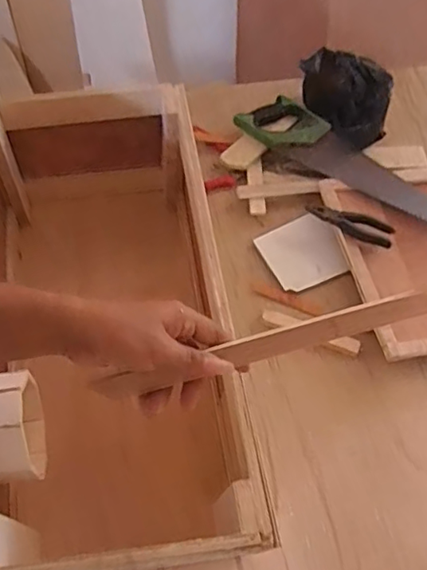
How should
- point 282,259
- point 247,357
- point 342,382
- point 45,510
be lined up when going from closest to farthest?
1. point 247,357
2. point 45,510
3. point 342,382
4. point 282,259

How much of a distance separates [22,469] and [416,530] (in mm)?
528

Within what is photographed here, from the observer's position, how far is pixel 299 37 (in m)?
1.49

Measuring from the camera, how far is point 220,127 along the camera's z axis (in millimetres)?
1116

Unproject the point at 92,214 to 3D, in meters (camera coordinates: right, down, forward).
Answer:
(-0.201, -0.116, 0.918)

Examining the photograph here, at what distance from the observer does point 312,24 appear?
1466mm

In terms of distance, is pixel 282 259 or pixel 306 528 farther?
pixel 282 259

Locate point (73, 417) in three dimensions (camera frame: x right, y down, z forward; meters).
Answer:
(-0.192, 0.181, 0.753)

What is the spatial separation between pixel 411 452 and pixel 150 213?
1.783 feet

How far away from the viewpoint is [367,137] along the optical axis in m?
1.03

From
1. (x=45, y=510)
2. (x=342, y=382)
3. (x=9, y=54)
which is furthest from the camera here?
(x=9, y=54)

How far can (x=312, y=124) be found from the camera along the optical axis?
102.8 centimetres

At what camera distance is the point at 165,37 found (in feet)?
5.09

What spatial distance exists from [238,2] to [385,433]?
1167 mm

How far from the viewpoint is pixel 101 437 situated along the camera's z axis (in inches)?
29.74

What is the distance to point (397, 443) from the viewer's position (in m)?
0.81

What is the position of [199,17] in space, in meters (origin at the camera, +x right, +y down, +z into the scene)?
(-0.039, -0.711, 1.516)

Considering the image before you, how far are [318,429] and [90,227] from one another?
0.48m

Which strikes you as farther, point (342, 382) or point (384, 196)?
point (384, 196)

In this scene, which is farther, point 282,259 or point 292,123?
point 292,123

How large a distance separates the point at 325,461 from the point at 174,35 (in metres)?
1.23

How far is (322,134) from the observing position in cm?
102.1

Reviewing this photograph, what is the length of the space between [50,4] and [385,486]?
52.66 inches
